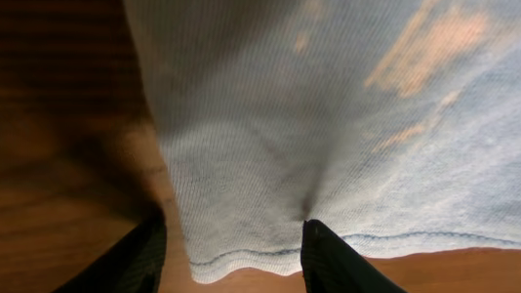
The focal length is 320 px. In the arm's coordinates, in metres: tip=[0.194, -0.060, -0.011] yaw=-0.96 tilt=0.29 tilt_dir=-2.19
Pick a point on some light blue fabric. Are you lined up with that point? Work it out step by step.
Light blue fabric: at (343, 58)
Spot straight below the gripper: (231, 218)
Error right in the image ≈ 0.022 m
Error up in the image ≈ 0.056 m
Image right, in the arm's axes = (cos(yaw), sin(yaw)) = (cos(-0.96), sin(-0.96)) = (0.574, -0.819)
Image up, in the arm's axes = (-sin(yaw), cos(yaw)) = (0.819, 0.574)
Move = error right × image right + error up × image up = 0.022 × (0.574, -0.819) + 0.056 × (0.819, 0.574) = (0.058, 0.014) m
Goal = tip + move = (0.194, -0.060) + (0.058, 0.014) = (0.252, -0.046) m
Distance to move = √(0.058² + 0.014²) = 0.060 m
Lined up (within 0.02 m)? 0.060 ≥ 0.02, so no
